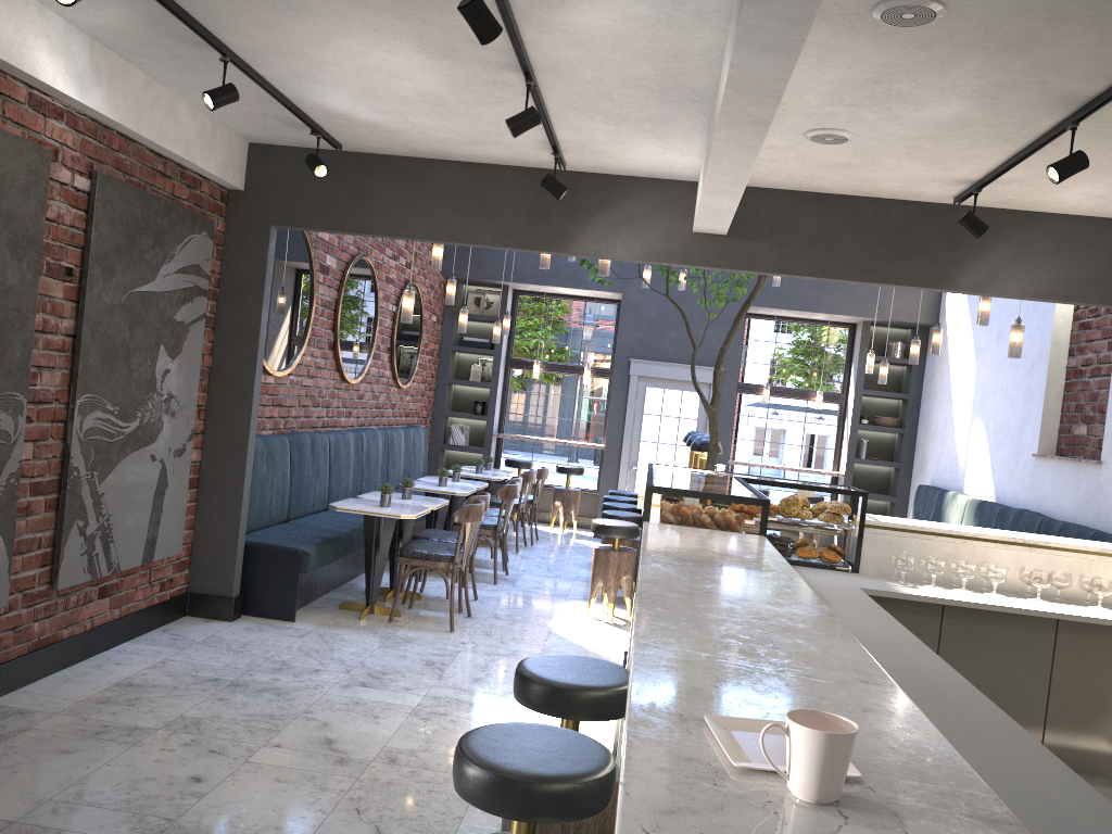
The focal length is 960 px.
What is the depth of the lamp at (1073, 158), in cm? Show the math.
Edges: (1078, 125), (1047, 175)
Real size ≈ 24.3 cm
Size in the image = √((1078 - 1047)² + (175 - 125)²) = 59 px
Distance from the camera = focal length × real size / size in the image = 960 × 24.3 / 59 = 395.4 cm
